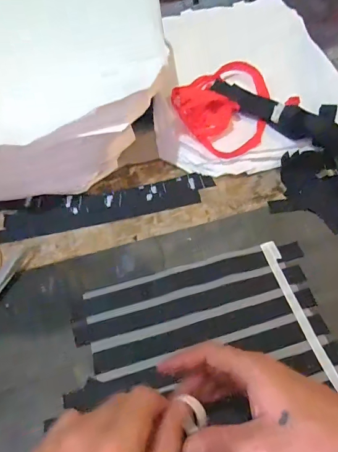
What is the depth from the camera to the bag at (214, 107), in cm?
62.3
